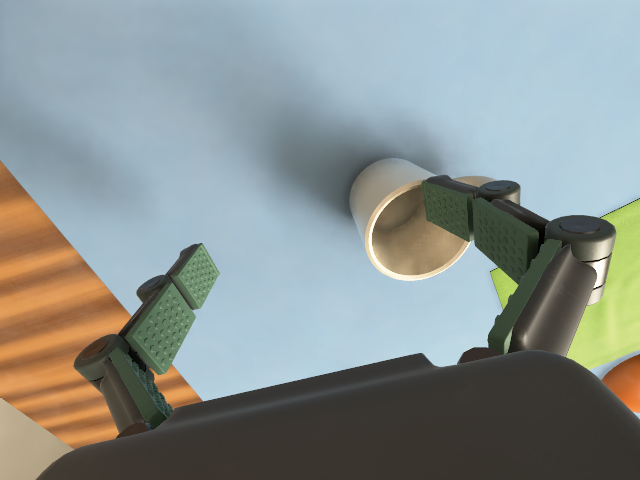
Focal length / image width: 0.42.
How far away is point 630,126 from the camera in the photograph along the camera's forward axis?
225 millimetres

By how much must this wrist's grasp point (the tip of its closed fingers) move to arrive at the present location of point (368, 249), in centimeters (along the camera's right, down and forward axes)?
(3.1, 1.3, 0.2)

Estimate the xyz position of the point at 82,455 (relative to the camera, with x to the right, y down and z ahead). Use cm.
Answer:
(-4.1, 3.7, 4.9)

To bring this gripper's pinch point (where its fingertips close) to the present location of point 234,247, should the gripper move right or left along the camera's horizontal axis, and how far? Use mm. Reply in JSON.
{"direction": "left", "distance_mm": 72}

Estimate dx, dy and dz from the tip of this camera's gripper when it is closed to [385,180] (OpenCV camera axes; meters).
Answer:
(0.043, -0.030, 0.005)

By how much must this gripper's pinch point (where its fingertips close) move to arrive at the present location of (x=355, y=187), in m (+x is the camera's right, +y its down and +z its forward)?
(0.029, -0.032, 0.043)

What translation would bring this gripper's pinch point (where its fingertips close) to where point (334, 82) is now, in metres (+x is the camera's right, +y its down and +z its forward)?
(0.012, -0.100, 0.023)

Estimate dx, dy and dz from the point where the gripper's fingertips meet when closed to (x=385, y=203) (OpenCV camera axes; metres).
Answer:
(0.039, -0.013, -0.012)

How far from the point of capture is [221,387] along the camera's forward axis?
32.8 cm

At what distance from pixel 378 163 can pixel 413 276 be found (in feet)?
0.284

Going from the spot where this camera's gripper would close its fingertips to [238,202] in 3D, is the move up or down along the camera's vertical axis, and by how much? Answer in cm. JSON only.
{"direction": "up", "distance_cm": 2.3}

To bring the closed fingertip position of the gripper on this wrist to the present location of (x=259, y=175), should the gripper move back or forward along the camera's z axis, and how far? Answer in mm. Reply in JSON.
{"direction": "forward", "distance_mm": 48}

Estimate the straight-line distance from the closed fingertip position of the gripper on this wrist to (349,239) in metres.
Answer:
0.086

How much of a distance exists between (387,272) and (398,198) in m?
0.076

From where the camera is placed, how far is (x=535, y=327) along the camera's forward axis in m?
0.066

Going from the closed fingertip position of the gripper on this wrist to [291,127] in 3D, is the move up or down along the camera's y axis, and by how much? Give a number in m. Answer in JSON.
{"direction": "up", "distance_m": 0.074}

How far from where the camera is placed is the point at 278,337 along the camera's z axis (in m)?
0.299

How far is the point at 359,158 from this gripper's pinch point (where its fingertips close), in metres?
0.080

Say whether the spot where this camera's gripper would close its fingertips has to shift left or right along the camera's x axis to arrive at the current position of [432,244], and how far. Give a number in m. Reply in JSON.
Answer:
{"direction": "right", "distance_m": 0.082}

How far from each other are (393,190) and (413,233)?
0.078 metres
